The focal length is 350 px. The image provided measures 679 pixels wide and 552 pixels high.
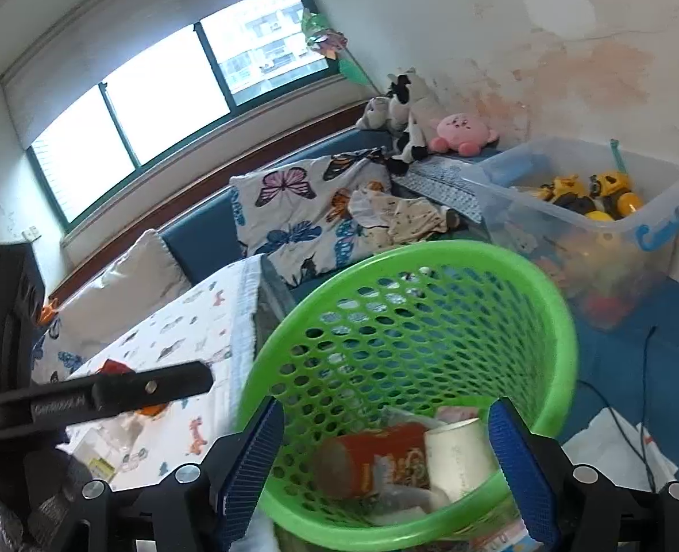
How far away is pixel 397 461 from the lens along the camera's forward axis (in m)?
0.269

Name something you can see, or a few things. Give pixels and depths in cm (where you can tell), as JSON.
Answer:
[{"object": "orange can", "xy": [372, 457], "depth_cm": 26.2}, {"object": "clear toy bin", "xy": [613, 216]}, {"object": "butterfly cushion", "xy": [297, 216], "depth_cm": 123.1}, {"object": "white paper cup", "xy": [458, 457], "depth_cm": 25.2}]

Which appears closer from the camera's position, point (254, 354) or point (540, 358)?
point (540, 358)

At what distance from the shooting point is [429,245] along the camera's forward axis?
0.324 m

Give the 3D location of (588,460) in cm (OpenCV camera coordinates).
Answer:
(34.0, 25.2, 35.0)

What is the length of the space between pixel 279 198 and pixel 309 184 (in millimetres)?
119

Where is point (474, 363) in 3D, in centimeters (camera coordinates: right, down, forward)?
(15.3, 9.9, 37.6)

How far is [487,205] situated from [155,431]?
0.739m

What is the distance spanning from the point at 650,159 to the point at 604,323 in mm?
357

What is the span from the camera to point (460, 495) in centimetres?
23.3

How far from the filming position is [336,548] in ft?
0.494

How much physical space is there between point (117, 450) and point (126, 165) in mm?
2086

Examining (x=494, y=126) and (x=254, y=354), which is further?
(x=494, y=126)

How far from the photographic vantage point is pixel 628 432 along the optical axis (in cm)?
34.7

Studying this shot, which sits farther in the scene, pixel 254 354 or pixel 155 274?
pixel 155 274

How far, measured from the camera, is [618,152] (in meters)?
0.517

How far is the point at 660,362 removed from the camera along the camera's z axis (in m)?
0.396

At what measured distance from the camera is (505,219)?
673mm
